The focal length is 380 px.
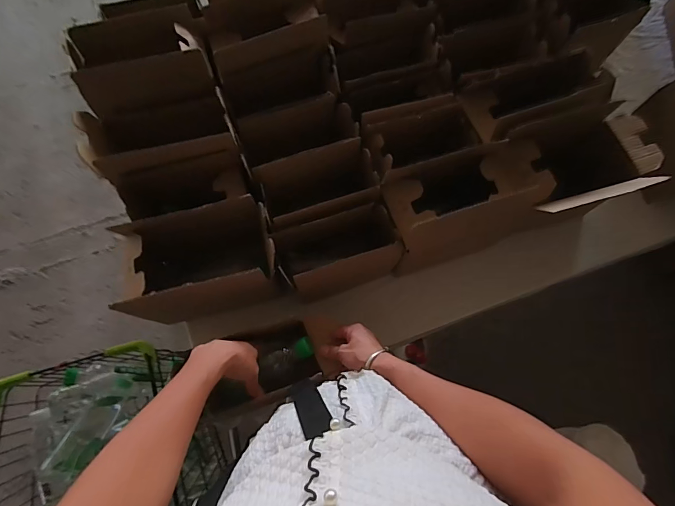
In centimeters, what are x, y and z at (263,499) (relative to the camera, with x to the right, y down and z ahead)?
(-5.4, 17.9, 27.2)

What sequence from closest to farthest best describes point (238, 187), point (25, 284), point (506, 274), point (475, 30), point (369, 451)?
point (369, 451) < point (238, 187) < point (475, 30) < point (506, 274) < point (25, 284)

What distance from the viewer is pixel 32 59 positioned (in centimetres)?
171.8

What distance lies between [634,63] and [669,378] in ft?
3.723

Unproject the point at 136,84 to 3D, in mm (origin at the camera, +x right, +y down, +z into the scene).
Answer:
(-365, -306, 680)

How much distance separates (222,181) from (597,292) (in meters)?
1.303

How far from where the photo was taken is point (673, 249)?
1.376 meters

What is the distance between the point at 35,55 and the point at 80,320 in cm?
123.6

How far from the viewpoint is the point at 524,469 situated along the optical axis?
333mm

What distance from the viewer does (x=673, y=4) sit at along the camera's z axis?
39.92 inches

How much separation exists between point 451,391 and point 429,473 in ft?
0.516

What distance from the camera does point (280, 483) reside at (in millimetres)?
288

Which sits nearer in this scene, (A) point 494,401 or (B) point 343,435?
(B) point 343,435

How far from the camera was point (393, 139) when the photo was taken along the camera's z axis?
2.314 feet

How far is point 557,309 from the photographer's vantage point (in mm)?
1358

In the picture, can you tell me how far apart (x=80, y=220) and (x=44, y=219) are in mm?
127

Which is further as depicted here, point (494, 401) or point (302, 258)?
point (302, 258)

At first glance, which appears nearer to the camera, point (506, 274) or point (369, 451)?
point (369, 451)

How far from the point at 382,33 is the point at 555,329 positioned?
118.0 centimetres

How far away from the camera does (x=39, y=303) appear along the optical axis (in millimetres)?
1556

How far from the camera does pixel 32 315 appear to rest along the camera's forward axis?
1544 millimetres

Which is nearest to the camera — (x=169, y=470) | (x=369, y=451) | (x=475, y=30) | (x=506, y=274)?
(x=369, y=451)

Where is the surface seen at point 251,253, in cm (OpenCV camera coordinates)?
(-18.5, 0.2, 80.5)
